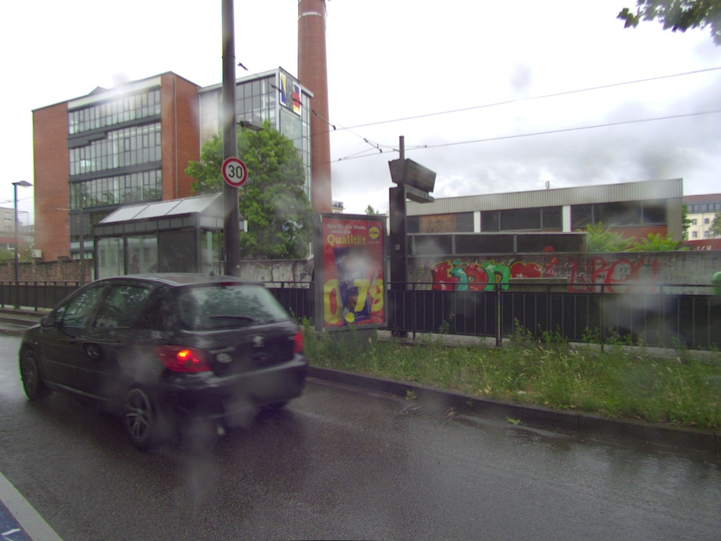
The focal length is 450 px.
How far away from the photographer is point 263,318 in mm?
3916

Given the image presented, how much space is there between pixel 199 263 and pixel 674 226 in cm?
2002

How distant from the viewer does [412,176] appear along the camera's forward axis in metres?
8.56

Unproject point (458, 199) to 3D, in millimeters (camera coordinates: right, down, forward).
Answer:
(5070, -3558, 23712)

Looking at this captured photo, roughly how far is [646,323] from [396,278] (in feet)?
12.3

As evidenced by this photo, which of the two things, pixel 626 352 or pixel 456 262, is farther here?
pixel 456 262

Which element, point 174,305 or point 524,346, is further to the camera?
point 524,346

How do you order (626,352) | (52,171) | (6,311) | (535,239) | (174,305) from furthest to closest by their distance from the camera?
(52,171), (535,239), (6,311), (626,352), (174,305)

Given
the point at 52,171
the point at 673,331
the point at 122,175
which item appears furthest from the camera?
the point at 52,171

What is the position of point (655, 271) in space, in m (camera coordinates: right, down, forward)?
(9.93, 0.02, 15.91)

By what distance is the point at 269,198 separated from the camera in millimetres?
31158

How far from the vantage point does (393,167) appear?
327 inches

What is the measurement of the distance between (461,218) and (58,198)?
1567 inches

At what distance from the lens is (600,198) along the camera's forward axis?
21305 millimetres

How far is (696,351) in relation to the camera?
17.0ft

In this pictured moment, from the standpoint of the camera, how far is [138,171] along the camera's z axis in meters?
38.1

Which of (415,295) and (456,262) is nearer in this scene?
(415,295)

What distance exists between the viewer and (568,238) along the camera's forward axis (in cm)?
1940

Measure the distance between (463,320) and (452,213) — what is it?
17.0 meters

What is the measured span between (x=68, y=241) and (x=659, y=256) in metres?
46.5

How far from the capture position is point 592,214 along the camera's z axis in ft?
82.6

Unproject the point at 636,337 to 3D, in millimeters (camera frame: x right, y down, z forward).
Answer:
(3124, 743, 5336)

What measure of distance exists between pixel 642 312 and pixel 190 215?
29.3ft
